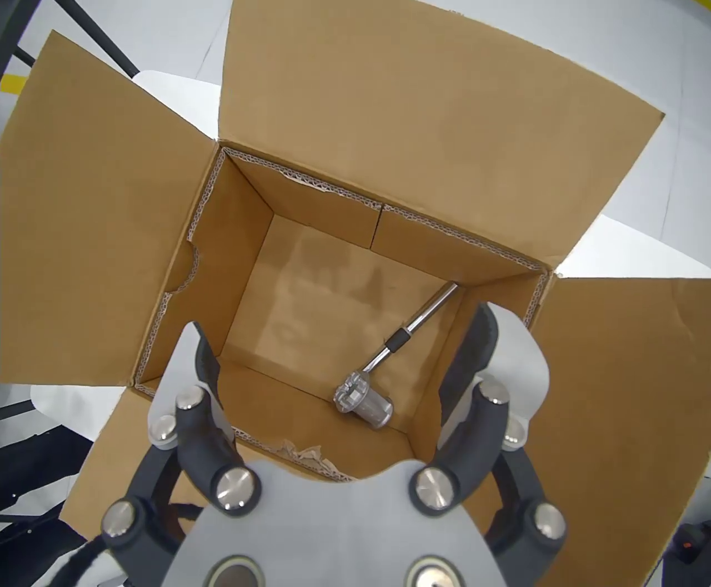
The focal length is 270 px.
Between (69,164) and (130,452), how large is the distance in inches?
8.87

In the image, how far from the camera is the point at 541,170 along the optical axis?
0.177 meters

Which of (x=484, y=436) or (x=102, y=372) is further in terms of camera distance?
(x=102, y=372)

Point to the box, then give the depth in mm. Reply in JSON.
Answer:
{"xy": [388, 111], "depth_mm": 183}

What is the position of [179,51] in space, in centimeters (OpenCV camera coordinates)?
(-71.7, -105.6, 108.5)

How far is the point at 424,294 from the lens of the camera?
374 millimetres

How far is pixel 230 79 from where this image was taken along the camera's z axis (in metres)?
0.194

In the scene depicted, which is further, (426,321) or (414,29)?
(426,321)

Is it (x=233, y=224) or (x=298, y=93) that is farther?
(x=233, y=224)

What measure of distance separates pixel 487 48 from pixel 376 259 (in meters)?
0.251

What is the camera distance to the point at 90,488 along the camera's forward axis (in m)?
0.212

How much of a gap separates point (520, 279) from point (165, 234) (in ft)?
1.055

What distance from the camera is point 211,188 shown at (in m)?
0.243

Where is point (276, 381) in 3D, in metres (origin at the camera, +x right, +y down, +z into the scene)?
(-0.096, 0.121, 0.376)

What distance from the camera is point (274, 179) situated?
0.844 ft

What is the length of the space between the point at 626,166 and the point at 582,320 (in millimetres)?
109

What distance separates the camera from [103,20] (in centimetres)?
110.5

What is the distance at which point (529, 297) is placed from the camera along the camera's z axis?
0.227 meters
